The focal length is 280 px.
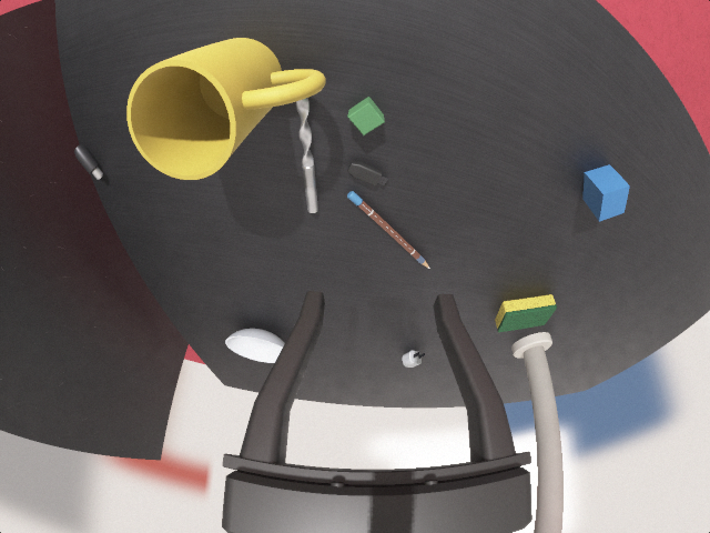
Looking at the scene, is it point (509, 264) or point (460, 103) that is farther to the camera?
point (509, 264)

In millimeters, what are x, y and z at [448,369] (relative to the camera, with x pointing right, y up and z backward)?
(222, -243, -596)

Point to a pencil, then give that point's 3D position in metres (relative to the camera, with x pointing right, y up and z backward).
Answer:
[385, 227], at (0.029, 0.037, -0.257)

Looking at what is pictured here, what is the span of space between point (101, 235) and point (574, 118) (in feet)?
2.564

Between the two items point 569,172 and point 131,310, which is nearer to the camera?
point 569,172

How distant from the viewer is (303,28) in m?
0.129

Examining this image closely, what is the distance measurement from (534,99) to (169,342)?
3.589ft

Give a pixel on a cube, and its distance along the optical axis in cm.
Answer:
[366,116], 16.4 cm

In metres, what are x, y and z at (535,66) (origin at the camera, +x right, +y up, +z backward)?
(0.130, 0.144, -0.131)

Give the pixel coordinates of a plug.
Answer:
(88, 161)

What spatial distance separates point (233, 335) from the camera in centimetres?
42.2

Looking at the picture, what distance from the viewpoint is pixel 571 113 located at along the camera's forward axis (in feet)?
0.496

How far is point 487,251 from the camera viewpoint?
285mm

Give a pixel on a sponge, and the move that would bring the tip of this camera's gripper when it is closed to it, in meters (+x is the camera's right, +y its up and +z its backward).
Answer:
(525,312), offset (0.231, -0.048, -0.196)

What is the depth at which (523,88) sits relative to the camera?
0.482ft

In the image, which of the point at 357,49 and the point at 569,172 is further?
the point at 569,172

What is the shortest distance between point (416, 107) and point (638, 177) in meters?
0.267

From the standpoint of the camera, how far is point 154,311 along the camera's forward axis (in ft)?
2.269

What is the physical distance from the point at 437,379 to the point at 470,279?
44.3 cm

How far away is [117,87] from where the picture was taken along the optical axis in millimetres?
139

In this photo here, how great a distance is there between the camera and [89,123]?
6.19 inches

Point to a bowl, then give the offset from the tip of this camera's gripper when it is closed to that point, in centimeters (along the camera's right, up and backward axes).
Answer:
(255, 345), offset (-20.9, -13.8, -36.0)

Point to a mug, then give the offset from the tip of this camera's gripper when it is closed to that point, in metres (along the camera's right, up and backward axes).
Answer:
[196,112], offset (-0.127, 0.128, -0.009)
